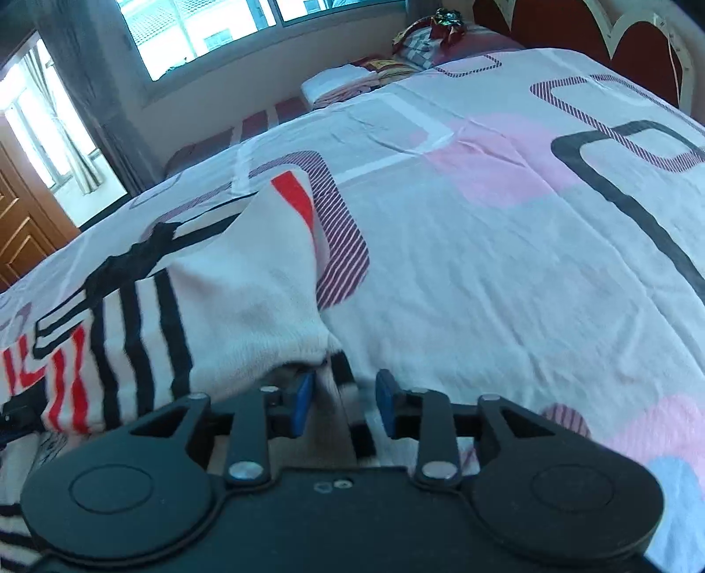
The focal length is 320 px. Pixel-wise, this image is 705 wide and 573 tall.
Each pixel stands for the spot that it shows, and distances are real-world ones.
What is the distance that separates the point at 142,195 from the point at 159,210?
128 mm

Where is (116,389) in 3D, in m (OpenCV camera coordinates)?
(-0.158, 0.061, 0.184)

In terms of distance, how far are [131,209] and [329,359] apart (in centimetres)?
48.4

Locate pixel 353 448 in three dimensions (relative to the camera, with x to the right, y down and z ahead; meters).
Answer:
(0.005, 0.066, 0.137)

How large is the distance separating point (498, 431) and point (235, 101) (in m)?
1.952

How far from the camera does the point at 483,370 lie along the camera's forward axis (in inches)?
5.86

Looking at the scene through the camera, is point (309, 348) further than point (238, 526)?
Yes

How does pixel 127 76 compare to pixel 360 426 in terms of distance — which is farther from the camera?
pixel 127 76

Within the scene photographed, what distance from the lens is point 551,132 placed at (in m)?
0.260

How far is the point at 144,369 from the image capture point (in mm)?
190

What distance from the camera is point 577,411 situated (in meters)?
0.119

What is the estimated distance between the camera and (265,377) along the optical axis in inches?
6.25

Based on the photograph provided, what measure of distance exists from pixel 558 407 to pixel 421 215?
161 millimetres

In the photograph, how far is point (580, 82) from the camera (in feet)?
1.032

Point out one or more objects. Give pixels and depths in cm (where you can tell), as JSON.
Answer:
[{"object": "red headboard", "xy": [638, 39]}, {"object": "wooden door", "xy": [22, 229]}, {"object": "white hem", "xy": [317, 352], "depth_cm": 15.7}, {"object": "bedsheet", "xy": [506, 264], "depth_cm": 18.3}]

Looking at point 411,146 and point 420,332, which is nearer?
point 420,332

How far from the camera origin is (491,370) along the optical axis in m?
0.147

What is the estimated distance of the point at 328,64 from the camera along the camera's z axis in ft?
4.876
